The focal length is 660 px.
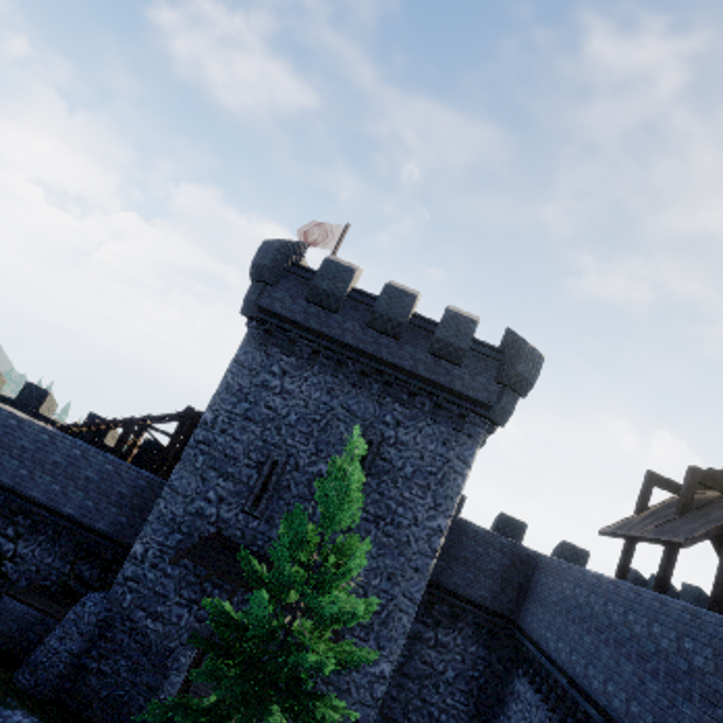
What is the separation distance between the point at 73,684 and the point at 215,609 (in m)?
10.0

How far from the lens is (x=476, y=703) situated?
2589 centimetres

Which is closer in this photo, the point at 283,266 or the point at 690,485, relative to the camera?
the point at 690,485

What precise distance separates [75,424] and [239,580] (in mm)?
11169

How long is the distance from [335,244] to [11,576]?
1910cm

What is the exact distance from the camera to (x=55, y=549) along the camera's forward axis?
2848 centimetres

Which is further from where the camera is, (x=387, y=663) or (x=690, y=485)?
(x=387, y=663)

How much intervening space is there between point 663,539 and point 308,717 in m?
8.80

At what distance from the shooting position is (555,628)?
20.3 meters

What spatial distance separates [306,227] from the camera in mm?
33965

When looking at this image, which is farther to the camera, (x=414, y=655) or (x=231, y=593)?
(x=414, y=655)

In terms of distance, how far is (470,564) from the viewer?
86.6ft

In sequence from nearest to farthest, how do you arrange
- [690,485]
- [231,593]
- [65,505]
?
1. [690,485]
2. [231,593]
3. [65,505]

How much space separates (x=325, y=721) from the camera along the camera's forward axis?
14635mm

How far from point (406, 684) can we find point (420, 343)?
41.3 ft

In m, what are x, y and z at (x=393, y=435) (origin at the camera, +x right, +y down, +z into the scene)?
(1.31, 2.61, 25.05)

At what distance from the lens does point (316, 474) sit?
81.8 ft

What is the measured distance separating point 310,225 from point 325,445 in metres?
13.4

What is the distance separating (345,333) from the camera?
83.2 feet

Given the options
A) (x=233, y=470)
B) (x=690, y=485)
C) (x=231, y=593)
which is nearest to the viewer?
(x=690, y=485)

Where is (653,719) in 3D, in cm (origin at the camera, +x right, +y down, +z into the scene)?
(535, 641, 1251)

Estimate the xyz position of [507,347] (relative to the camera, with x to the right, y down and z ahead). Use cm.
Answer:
(564, -58, 2491)

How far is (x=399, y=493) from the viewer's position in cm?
2463
